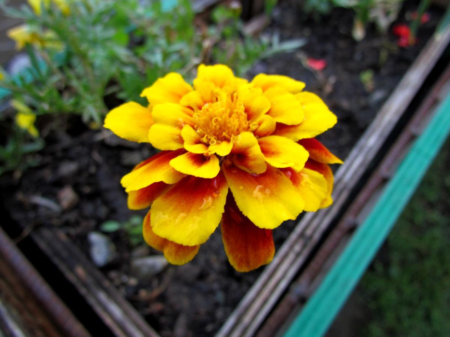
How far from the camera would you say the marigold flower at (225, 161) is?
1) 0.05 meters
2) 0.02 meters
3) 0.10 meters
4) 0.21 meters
3
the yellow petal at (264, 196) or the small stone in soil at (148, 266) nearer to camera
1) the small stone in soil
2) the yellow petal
2
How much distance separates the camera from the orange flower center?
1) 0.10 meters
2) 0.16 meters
1
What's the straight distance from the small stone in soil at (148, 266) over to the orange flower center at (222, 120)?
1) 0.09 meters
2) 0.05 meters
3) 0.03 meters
1
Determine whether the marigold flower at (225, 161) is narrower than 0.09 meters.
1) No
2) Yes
2
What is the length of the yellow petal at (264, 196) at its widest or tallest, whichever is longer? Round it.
0.02 meters
